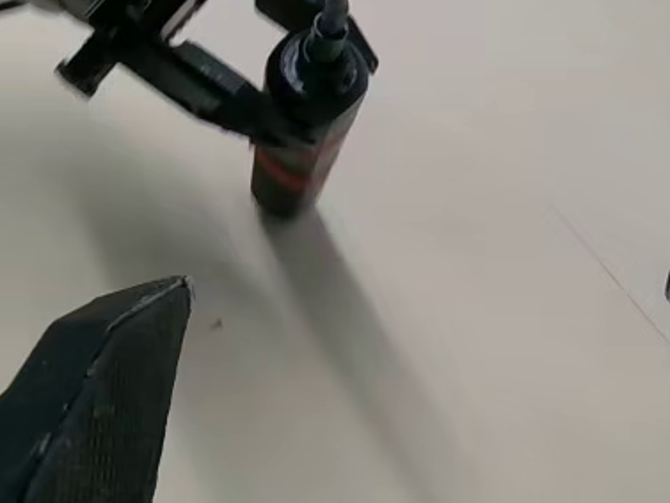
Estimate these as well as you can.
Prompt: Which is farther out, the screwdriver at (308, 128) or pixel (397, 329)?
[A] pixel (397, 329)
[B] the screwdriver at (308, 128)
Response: [A] pixel (397, 329)

